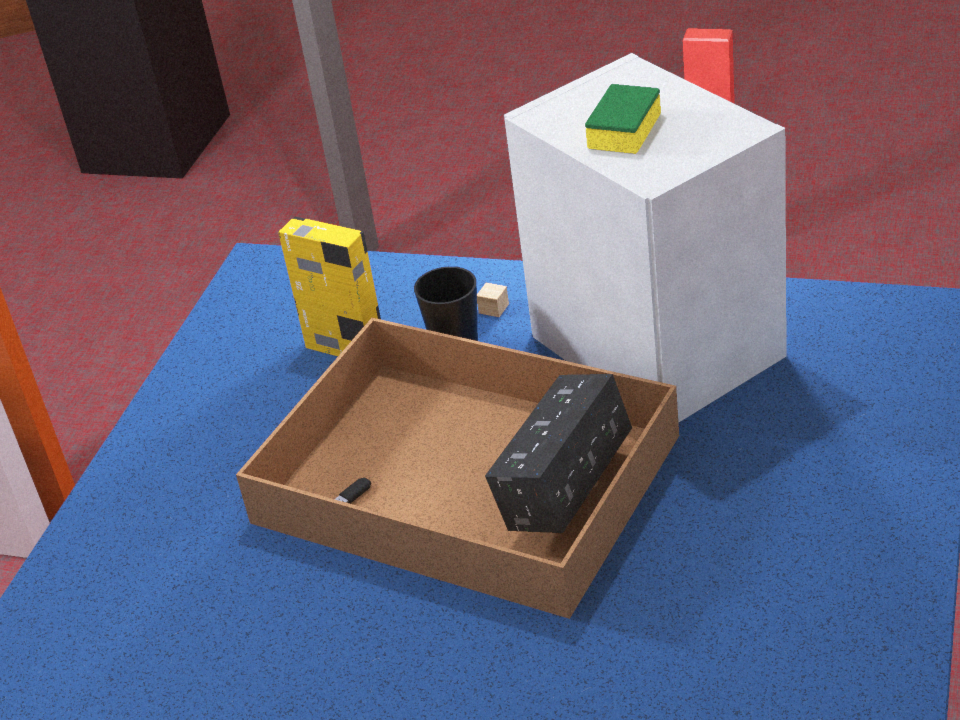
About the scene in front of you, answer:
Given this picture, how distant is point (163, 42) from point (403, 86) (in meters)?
0.71

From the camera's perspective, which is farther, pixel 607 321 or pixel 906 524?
pixel 607 321

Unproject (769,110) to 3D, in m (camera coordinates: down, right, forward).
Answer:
(-0.633, 0.734, 4.114)

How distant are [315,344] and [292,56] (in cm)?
275.4

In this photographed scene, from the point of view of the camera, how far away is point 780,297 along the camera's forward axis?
74.44 inches

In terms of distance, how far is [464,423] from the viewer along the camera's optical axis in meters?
1.92

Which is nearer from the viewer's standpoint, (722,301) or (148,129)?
(722,301)

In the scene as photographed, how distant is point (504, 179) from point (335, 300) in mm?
2065

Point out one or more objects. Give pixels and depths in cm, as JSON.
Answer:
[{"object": "box", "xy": [559, 453], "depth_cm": 169.6}, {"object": "plug", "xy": [354, 490], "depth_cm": 184.0}]

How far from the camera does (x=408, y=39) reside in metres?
4.66

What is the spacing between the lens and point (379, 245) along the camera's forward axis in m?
3.85

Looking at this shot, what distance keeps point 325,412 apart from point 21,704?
48.5cm

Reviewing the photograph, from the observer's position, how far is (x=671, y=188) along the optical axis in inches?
66.57

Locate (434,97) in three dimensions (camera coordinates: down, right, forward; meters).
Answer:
(-0.708, -0.123, 4.377)

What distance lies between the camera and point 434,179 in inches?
159.49

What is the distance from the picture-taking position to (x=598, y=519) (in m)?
1.68

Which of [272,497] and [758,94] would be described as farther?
[758,94]

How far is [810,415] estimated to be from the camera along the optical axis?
1.86m
